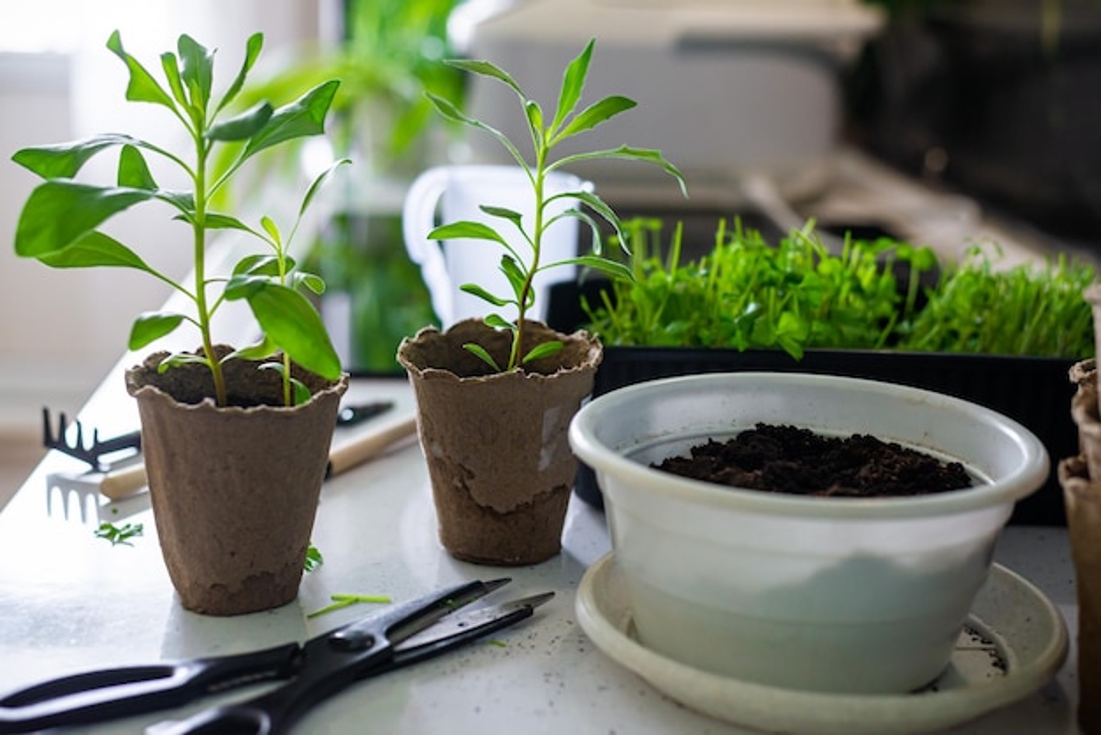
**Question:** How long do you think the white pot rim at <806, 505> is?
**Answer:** ~18.0 centimeters.

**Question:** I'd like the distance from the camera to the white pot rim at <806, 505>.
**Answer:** ~72.8 centimeters.

